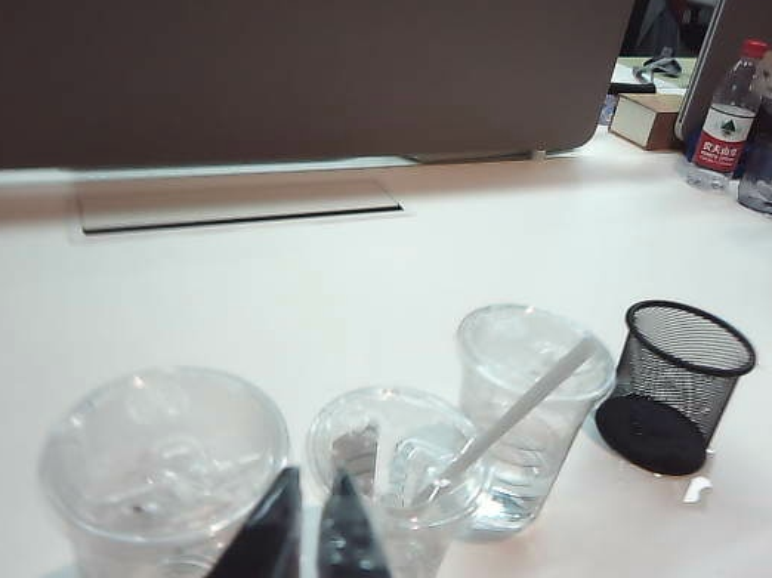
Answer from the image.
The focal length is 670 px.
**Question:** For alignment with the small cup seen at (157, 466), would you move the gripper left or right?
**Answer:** Left

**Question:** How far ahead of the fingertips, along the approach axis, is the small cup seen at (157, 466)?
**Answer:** 12.0cm

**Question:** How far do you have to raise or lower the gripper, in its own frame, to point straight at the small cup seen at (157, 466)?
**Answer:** Down by 13.2cm

